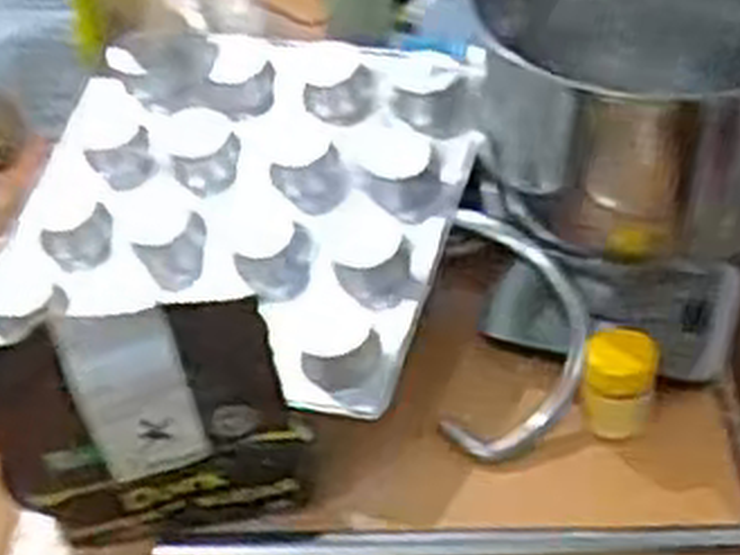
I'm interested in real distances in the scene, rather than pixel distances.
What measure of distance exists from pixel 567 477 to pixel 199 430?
0.25 meters

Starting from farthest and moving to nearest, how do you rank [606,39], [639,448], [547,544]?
[606,39]
[639,448]
[547,544]

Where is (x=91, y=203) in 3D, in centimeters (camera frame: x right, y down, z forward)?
(-19.4, -5.0, 92.9)

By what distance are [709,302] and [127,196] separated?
422 mm

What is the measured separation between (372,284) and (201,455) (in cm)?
17.4

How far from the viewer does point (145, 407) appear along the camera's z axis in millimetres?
682

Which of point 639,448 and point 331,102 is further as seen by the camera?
point 331,102

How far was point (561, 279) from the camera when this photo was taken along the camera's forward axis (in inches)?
33.23

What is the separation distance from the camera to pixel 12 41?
3.244 feet

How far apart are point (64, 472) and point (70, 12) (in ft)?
1.35

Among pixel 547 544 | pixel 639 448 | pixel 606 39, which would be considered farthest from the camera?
pixel 606 39

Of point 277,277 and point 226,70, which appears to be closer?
point 277,277

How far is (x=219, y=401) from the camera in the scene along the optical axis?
0.69m

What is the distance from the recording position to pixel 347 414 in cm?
78.6

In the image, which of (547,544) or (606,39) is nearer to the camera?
(547,544)

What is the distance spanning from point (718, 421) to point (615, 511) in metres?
0.10

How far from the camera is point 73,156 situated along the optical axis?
3.126 feet

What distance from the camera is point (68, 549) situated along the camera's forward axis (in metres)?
0.78

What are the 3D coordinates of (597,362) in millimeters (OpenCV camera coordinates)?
(145, 54, 798)

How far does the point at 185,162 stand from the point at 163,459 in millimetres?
274

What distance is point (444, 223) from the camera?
0.85 meters

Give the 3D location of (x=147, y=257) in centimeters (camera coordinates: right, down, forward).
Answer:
(-14.8, -1.2, 88.0)

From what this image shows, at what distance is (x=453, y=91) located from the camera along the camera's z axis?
925mm
